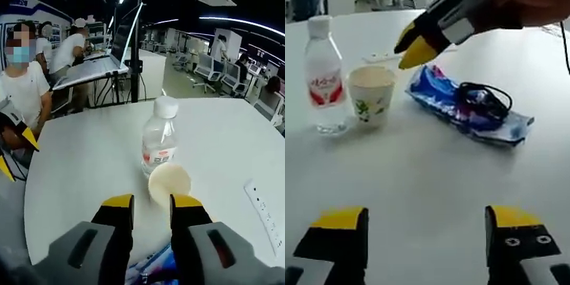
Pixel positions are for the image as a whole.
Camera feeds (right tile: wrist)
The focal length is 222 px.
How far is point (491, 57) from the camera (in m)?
0.670
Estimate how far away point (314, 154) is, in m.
0.279
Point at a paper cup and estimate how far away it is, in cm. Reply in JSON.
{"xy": [371, 93], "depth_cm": 29.9}
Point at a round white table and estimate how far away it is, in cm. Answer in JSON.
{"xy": [401, 176], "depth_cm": 27.3}
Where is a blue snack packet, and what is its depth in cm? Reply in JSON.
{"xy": [439, 94], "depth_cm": 39.0}
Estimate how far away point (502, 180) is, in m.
0.282
